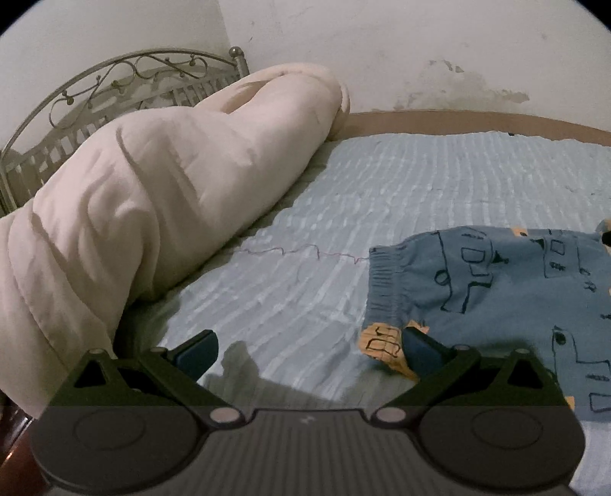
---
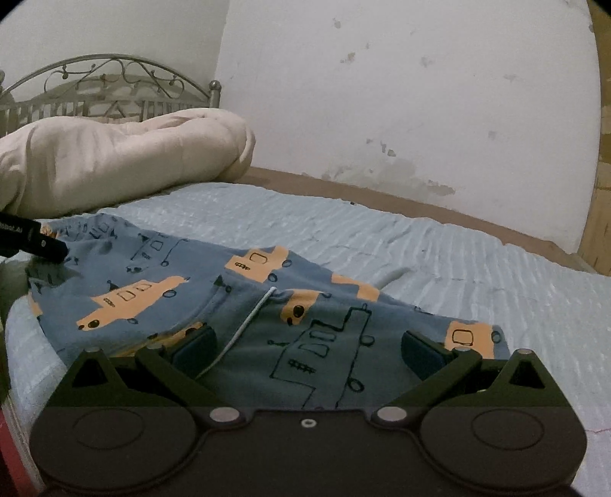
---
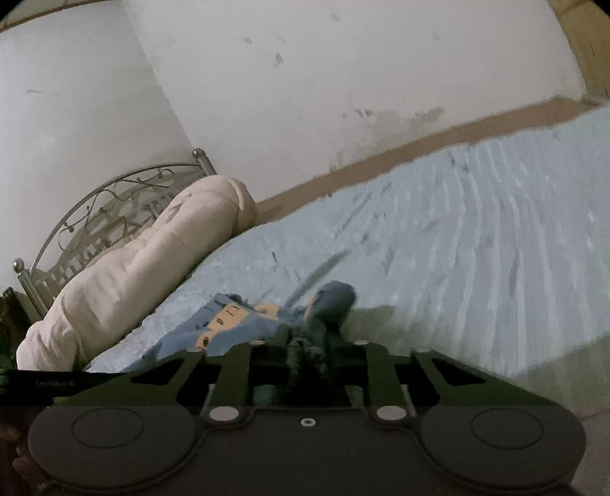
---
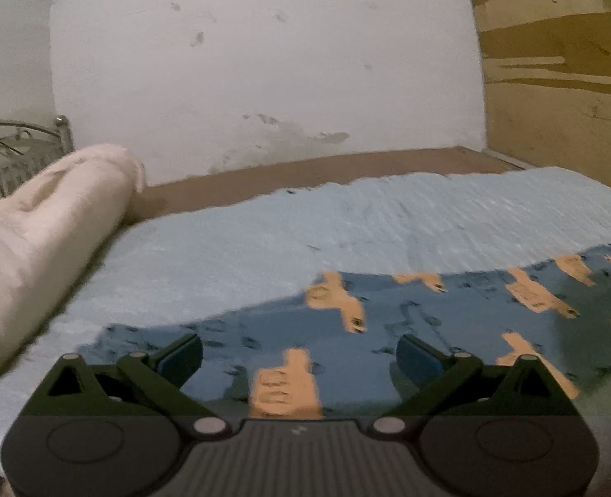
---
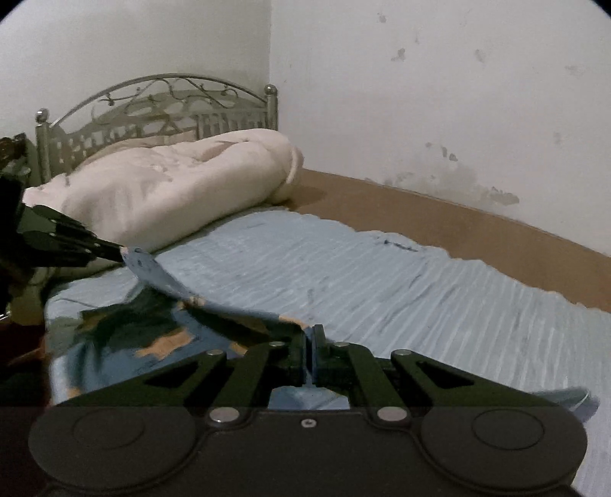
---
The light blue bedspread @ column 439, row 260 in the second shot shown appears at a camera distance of 0.360 meters.
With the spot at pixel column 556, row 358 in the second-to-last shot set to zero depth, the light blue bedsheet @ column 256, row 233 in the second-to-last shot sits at 0.321 meters.
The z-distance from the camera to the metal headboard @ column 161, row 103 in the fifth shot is 1.217 meters.
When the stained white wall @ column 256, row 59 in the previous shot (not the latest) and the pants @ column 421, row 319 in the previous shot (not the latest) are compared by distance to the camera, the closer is the pants.
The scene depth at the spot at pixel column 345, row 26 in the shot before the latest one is 1.127 meters.
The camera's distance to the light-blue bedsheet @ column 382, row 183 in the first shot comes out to 0.360 meters.
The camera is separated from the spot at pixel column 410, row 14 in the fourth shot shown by 1.077 meters.
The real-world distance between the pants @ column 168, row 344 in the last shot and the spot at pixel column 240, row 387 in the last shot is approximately 0.287 meters.
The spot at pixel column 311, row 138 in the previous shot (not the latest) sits 1.367 meters from the camera.
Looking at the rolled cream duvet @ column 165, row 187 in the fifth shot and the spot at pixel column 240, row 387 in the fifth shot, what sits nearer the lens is the spot at pixel column 240, row 387 in the fifth shot.
